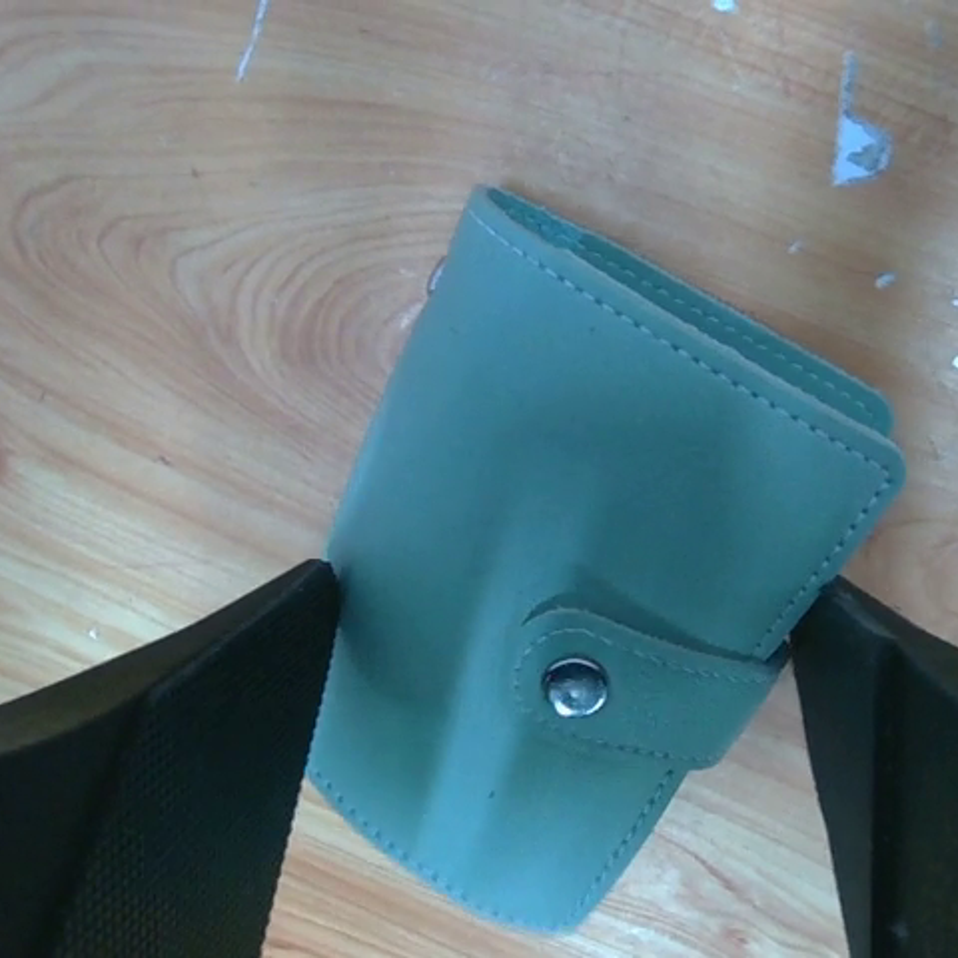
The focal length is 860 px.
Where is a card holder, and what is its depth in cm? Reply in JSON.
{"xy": [627, 478], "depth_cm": 11.8}
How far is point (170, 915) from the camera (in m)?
0.092
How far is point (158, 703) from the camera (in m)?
0.088
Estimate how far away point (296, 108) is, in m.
0.136
